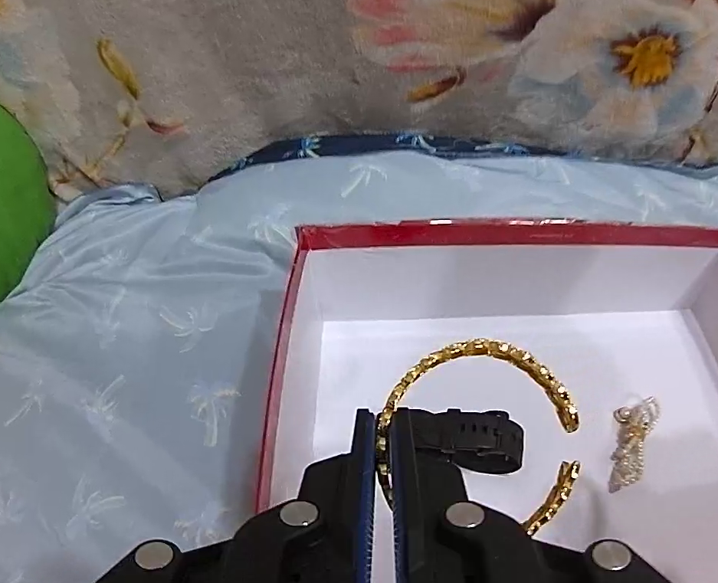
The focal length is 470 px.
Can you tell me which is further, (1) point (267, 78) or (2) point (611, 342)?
(1) point (267, 78)

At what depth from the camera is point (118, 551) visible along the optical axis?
0.24m

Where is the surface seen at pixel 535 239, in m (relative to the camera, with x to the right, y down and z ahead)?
(0.115, -0.035, 0.293)

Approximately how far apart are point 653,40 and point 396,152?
0.26 m

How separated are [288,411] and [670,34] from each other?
422 millimetres

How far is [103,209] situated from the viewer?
1.519 feet

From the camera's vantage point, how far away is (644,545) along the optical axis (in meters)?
0.22

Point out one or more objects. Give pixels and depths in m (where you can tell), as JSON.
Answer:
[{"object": "gold open bangle", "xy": [483, 350]}, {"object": "black watch", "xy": [475, 434], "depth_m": 0.248}]

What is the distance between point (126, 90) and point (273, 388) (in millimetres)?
341

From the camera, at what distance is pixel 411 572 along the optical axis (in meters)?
0.06

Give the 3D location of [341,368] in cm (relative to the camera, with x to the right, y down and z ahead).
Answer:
(-1.2, 5.3, 32.7)

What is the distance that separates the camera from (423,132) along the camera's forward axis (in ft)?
1.42

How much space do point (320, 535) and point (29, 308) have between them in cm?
44.8

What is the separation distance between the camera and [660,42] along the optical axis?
308 millimetres

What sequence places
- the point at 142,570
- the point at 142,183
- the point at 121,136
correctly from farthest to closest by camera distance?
the point at 142,183
the point at 121,136
the point at 142,570

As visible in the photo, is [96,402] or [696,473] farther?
[96,402]

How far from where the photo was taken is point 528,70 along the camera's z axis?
36.5cm

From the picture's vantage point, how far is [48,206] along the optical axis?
469 millimetres
